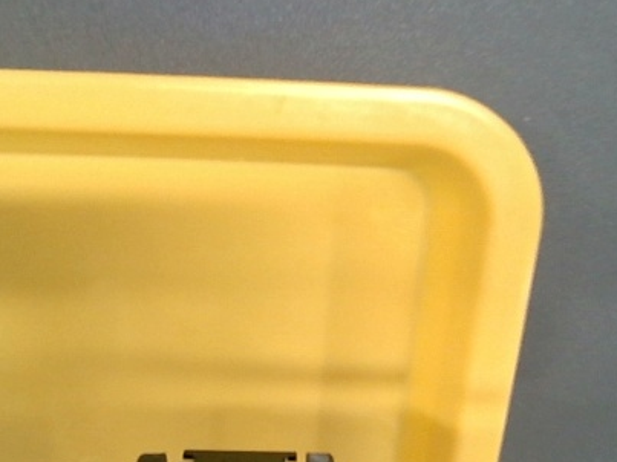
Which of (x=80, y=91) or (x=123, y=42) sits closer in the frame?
(x=80, y=91)

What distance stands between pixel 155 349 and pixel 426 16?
0.133 metres

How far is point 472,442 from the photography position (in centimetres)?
18.5

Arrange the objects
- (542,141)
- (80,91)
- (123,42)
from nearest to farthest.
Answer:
(80,91) → (123,42) → (542,141)

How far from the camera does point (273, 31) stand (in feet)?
0.584

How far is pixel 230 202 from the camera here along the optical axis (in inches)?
7.29

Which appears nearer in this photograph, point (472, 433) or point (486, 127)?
point (486, 127)

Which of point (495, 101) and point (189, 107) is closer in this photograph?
point (189, 107)

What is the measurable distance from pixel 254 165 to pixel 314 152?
0.74 inches

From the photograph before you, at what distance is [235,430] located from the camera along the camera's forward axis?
0.662 ft

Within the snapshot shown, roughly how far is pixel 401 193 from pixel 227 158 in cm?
5.6

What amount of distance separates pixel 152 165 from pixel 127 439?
96 millimetres

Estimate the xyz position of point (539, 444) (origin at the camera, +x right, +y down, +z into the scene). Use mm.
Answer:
(86, 79, 220)

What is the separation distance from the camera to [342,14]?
0.179 meters

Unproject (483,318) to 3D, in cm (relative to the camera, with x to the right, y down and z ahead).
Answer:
(5.1, 2.6, 17.6)

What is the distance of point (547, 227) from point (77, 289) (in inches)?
6.08

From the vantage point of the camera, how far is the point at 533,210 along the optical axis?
0.552 feet

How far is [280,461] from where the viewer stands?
0.150 meters

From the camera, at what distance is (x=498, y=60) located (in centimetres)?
18.7

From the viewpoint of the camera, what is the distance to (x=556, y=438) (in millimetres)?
220

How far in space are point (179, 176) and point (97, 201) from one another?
0.027 m

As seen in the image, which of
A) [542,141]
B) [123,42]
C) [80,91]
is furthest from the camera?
[542,141]

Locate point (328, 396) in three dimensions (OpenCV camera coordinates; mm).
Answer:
(7, 58, 203)
